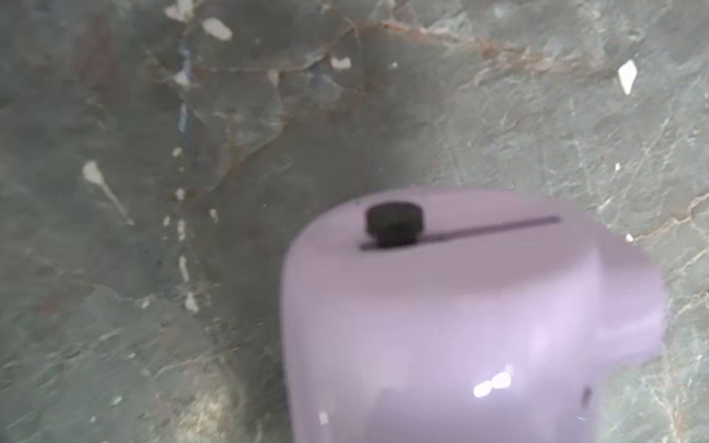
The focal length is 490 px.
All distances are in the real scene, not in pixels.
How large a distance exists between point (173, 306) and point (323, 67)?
50 millimetres

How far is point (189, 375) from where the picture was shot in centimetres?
10.3

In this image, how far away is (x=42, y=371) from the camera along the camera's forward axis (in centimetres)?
10.2

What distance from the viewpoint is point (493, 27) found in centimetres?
9.0

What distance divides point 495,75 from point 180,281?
0.229ft

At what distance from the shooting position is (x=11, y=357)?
101mm

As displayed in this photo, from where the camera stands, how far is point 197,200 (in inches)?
3.77

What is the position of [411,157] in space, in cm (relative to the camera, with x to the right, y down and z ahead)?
(1.2, -1.2, 9.5)

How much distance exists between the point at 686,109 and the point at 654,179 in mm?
15

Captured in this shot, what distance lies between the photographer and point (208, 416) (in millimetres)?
105

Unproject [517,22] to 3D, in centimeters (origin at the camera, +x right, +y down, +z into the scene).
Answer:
(3.2, -3.6, 9.0)

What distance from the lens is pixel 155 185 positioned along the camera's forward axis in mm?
95

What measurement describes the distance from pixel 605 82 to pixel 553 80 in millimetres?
12

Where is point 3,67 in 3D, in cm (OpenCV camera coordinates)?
(-5.3, -2.2, 9.1)

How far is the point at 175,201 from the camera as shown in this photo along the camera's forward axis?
96mm

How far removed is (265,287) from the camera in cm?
10.0

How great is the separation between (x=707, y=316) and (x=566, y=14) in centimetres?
7.7
